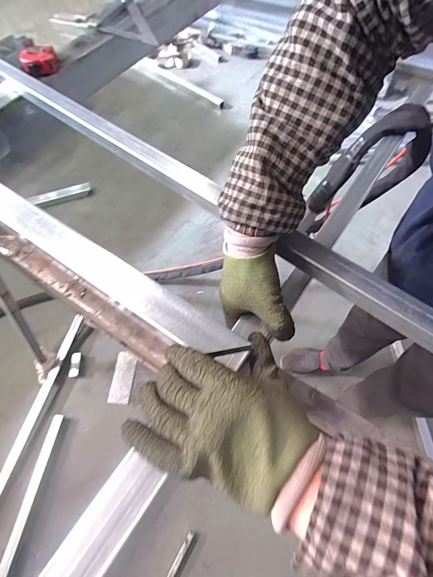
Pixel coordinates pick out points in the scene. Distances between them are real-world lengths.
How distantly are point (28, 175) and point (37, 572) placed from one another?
1722mm

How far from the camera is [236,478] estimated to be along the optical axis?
227 millimetres

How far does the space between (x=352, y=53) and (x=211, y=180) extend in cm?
140.4

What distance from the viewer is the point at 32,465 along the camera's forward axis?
3.355 ft

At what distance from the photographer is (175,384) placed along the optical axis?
0.247 meters

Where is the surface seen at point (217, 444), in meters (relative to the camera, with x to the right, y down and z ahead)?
(0.001, 0.115, 0.220)

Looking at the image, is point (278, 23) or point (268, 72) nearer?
point (268, 72)

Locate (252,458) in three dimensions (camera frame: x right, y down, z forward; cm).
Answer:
(2.6, 12.6, 22.1)

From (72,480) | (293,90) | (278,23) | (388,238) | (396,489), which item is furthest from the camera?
(278,23)

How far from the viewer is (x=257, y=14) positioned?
6.526 feet

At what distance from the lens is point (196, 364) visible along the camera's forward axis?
255 mm

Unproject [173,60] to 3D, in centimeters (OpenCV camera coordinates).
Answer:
(-29.9, -158.8, 209.5)

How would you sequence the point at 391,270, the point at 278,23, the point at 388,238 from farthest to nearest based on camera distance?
the point at 278,23, the point at 388,238, the point at 391,270

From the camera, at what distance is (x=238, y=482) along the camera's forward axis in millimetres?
228

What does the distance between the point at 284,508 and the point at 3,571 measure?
113.2 cm

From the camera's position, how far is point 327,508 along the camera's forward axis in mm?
188

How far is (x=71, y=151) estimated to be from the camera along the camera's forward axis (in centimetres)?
167.8

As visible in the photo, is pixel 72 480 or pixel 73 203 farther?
pixel 73 203

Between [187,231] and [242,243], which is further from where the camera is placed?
[187,231]

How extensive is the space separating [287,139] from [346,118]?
2.10 inches

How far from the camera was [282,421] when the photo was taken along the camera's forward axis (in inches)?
9.04

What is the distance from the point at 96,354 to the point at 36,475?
426mm

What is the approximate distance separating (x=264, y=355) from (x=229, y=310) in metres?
0.086
